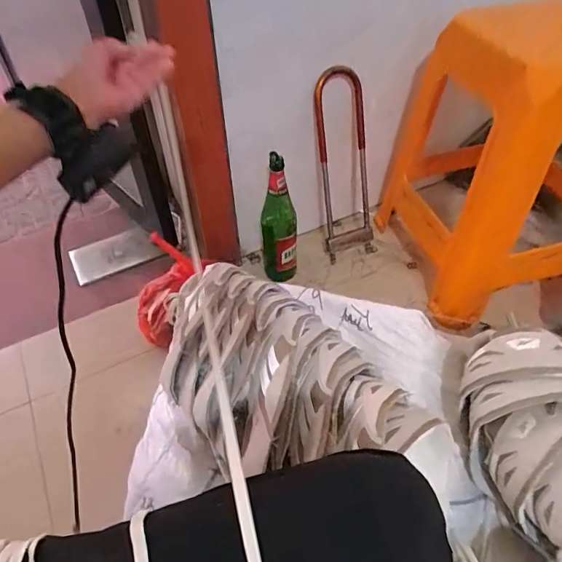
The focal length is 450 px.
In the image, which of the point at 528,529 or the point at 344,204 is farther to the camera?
the point at 344,204

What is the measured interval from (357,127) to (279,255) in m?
0.351

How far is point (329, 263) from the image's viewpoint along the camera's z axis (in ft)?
3.215

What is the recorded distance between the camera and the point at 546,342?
0.586 m

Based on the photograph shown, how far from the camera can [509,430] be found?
22.45 inches

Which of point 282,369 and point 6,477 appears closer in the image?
point 282,369

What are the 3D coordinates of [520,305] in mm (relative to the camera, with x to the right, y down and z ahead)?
(466, 47, 881)

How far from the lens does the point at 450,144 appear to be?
42.33 inches

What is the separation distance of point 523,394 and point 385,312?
0.746ft

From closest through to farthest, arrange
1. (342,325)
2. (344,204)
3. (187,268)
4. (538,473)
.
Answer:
(538,473)
(342,325)
(187,268)
(344,204)

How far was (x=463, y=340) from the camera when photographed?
0.762 m

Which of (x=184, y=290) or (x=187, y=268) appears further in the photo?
(x=187, y=268)

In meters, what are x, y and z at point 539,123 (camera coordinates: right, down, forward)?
(0.375, -0.229, 0.656)

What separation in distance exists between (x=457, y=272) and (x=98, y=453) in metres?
0.670

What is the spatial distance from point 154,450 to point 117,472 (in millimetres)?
135

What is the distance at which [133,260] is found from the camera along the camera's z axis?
96.0cm

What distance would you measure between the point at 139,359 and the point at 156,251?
0.851 feet

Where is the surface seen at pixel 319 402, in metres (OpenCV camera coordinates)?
(0.046, 0.145, 0.539)

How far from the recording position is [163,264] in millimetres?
962

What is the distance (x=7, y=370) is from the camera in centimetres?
78.7

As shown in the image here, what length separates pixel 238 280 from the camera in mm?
676

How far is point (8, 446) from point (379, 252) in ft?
2.633

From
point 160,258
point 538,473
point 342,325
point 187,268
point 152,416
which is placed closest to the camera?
point 538,473
